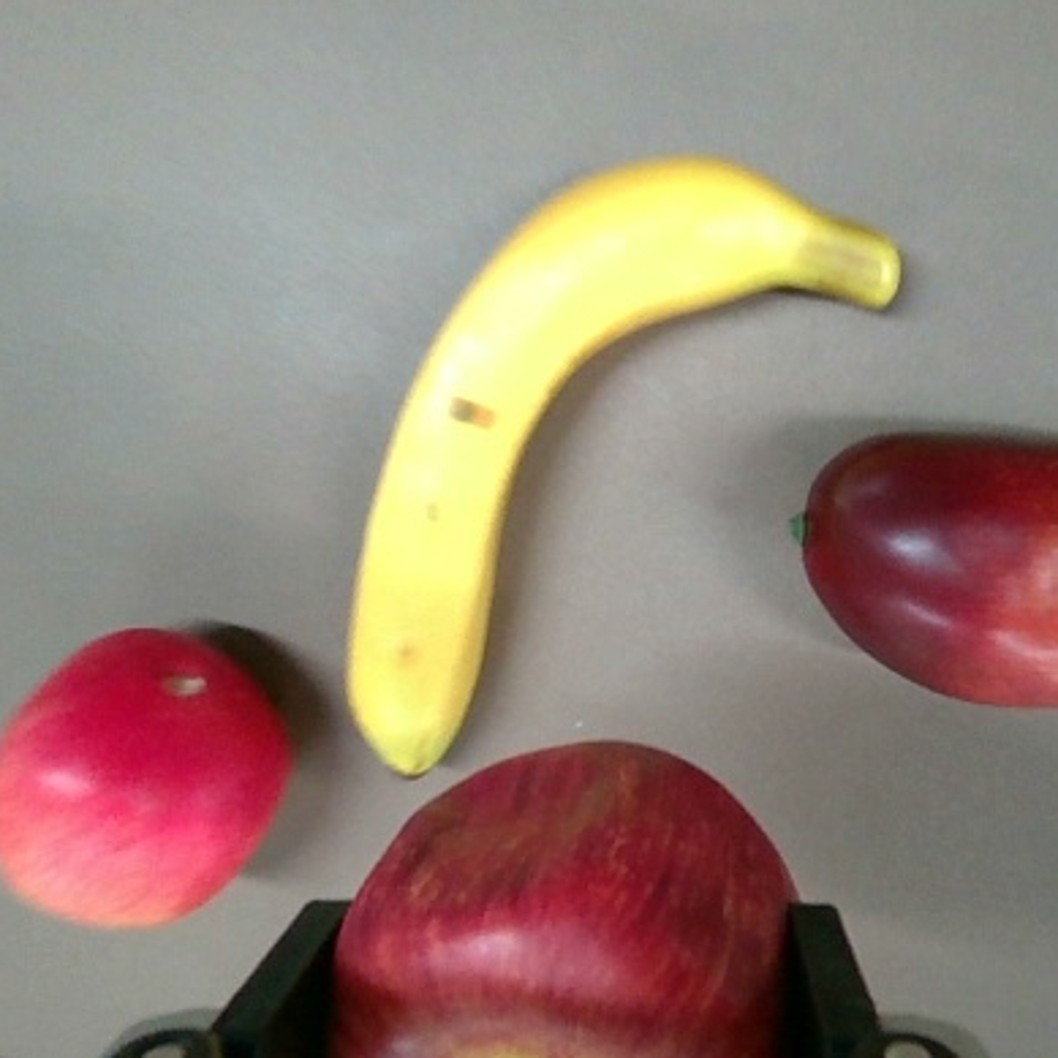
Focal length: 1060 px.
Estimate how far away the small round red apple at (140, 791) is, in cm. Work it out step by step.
True size ≈ 7.0 cm
Opposite edges: (39, 690), (229, 881)
Apparent size = √((229 - 39)² + (881 - 690)²) = 269 px
Depth = focal length · true size / apparent size = 1060 · 7.0 / 269 = 27.6 cm
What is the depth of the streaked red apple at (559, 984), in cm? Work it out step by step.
True size ≈ 5.7 cm
Opposite edges: (335, 984), (781, 984)
Apparent size = 781 - 335 = 446 px
Depth = focal length · true size / apparent size = 1060 · 5.7 / 446 = 13.5 cm
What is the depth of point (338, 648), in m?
0.32
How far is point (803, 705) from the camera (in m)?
0.30
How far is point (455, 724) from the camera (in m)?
0.29
